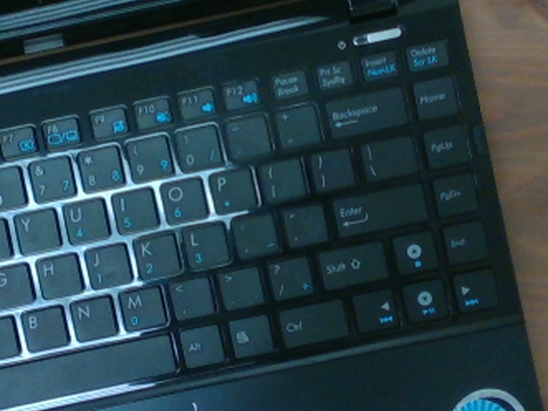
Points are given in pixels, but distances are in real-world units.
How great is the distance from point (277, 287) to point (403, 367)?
0.133ft

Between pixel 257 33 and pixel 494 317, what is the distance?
0.10 meters

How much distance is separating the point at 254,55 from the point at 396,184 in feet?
0.18

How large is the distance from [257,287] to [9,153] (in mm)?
79

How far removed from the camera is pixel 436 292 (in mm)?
282

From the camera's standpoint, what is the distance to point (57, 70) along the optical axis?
0.28 metres

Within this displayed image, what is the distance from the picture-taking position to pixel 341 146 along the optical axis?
282mm

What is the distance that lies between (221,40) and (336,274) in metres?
0.07

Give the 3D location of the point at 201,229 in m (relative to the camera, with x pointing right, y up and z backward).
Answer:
(-0.020, -0.007, -0.279)

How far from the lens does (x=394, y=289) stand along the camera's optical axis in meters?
0.28

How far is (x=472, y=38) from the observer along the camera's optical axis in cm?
29.8

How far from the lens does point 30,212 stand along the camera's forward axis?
0.28 m

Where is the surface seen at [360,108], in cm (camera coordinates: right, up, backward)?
(2.4, 2.7, -28.3)

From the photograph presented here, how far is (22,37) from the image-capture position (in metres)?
0.27

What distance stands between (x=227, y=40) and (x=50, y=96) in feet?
0.17

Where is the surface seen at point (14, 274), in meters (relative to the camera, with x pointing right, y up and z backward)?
(-0.073, -0.019, -0.278)

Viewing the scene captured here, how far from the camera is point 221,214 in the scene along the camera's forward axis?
0.918 feet

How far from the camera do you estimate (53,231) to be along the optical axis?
0.28m
